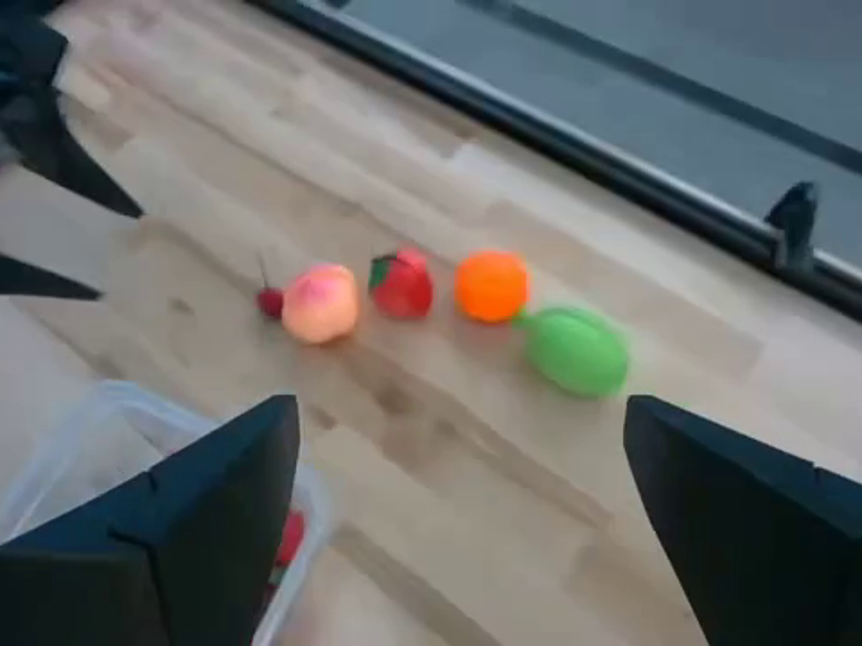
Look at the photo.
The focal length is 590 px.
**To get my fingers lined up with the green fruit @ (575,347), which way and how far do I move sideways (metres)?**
I'd say 0.085 m to the right.

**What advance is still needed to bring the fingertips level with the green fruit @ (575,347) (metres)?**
0.245 m more.

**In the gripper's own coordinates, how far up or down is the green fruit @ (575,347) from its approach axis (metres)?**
You'd move 0.089 m down.

